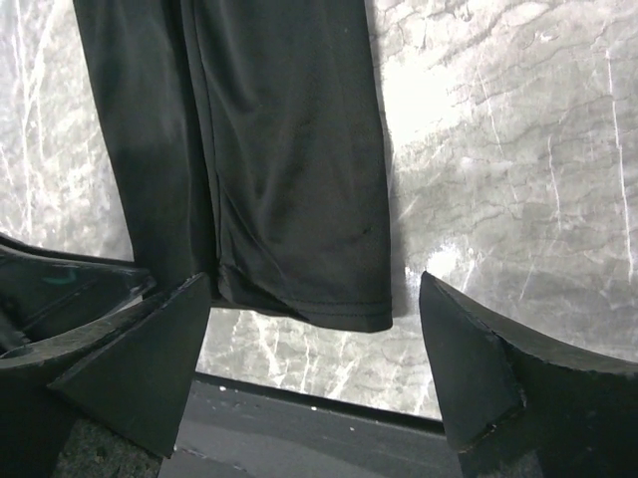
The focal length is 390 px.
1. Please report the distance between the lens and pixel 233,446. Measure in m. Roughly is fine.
0.29 m
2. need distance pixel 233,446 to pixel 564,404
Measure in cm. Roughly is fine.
29 cm
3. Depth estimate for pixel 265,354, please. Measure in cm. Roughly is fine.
26 cm
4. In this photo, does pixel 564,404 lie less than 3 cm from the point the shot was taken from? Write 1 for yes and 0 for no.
0
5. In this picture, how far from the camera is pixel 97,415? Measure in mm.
78 mm
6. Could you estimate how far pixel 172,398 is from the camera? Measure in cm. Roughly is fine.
12 cm
